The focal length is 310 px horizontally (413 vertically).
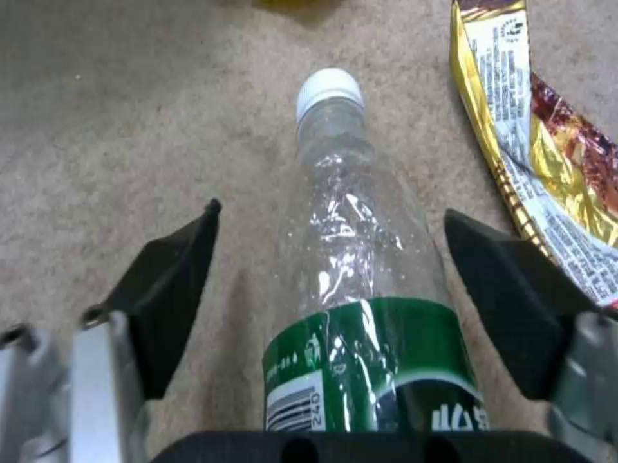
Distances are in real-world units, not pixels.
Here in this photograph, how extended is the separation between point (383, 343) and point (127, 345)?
62mm

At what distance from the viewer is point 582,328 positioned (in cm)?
7.0

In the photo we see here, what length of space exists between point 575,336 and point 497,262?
26mm

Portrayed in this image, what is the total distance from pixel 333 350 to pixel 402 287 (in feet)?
0.080

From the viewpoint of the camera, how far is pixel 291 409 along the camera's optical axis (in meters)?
0.085

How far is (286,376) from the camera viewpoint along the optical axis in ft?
0.292

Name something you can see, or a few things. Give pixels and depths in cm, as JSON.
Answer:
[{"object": "plastic bottle", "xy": [360, 270], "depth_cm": 9.4}]

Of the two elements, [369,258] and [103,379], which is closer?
[103,379]

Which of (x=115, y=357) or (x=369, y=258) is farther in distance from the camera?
(x=369, y=258)

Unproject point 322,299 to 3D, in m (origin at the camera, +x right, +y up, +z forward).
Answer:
(0.004, -0.015, 0.092)

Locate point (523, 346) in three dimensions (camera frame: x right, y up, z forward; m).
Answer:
(0.058, -0.023, 0.084)

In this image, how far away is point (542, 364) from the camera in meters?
0.079

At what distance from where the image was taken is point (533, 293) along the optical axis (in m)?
0.082

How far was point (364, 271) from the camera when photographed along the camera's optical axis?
0.093m

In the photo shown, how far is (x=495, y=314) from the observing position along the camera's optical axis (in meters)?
0.096

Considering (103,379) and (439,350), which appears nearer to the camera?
(103,379)

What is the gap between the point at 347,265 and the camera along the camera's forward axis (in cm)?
9.5

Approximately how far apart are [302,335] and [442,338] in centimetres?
3.9
